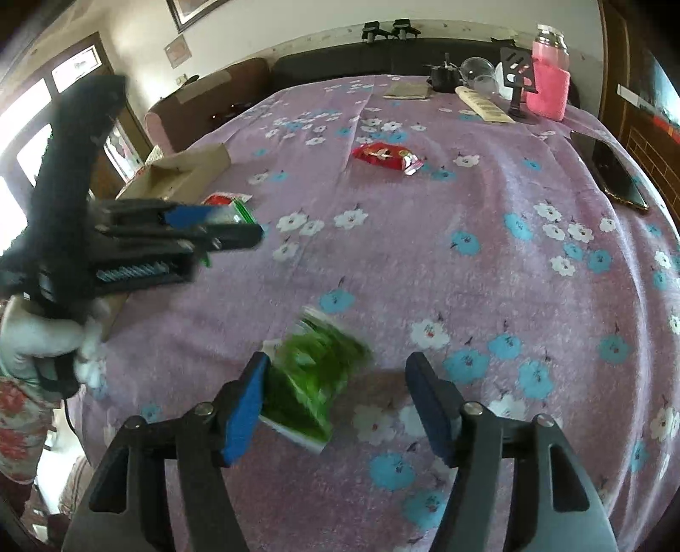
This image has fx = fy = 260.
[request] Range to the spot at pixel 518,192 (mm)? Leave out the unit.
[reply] 177
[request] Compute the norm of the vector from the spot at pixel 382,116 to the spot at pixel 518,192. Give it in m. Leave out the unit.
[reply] 0.235
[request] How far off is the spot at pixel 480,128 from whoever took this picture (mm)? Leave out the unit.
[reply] 257
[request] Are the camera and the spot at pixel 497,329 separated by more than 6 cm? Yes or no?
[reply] yes
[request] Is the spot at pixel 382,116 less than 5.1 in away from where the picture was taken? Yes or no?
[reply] no
